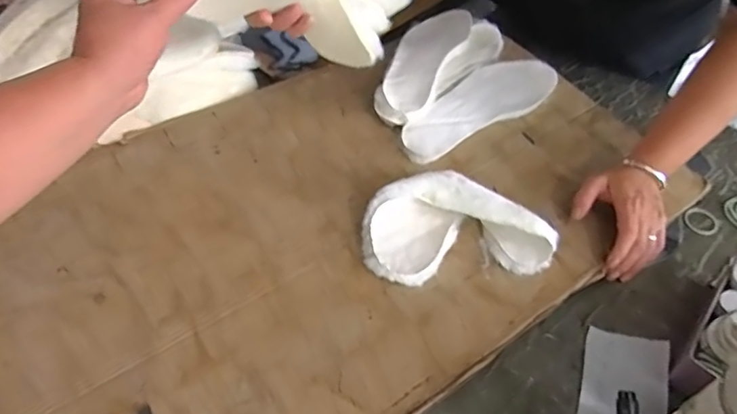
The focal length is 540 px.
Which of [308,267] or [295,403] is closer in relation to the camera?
[295,403]

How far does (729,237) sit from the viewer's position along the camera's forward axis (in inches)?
26.65

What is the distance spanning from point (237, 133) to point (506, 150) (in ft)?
1.180

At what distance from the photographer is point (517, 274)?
1.963 feet

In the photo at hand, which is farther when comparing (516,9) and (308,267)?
(516,9)

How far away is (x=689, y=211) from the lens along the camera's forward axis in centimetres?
70.1

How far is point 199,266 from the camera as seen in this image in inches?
22.95

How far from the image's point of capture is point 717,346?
0.483 m

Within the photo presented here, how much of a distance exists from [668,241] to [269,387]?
19.69 inches

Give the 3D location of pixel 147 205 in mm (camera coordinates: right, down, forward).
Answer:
(-259, -2, 628)

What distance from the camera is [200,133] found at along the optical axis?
0.708m

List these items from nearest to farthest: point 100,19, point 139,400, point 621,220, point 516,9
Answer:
point 100,19 < point 139,400 < point 621,220 < point 516,9

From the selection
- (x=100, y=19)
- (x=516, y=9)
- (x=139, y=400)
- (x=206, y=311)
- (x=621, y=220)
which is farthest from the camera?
(x=516, y=9)

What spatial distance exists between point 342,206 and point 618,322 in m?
0.341

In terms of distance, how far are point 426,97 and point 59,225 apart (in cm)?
47.1

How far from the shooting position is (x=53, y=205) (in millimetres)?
607

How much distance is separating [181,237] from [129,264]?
0.201ft

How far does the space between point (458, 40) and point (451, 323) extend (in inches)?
17.75

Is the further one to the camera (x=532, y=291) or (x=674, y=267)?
(x=674, y=267)

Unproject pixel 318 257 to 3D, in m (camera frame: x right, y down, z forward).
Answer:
(-0.056, 0.056, 0.600)

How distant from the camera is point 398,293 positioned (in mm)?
574

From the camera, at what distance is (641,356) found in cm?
56.4

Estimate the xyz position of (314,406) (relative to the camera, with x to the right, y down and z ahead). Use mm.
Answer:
(-50, 184, 495)
